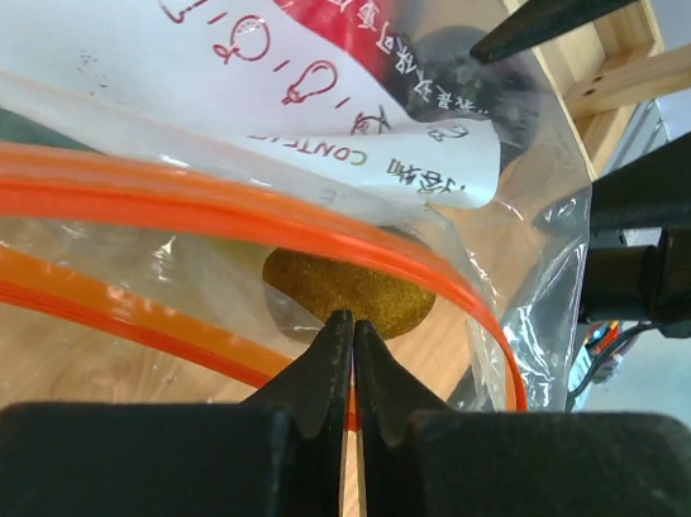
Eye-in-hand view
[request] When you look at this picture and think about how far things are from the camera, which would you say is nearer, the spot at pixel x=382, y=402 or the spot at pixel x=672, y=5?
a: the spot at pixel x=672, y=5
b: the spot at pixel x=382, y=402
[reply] b
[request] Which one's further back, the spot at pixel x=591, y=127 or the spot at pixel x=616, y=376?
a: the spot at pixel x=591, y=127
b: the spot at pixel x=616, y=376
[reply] b
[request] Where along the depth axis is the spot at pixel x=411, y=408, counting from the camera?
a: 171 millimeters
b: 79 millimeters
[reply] b
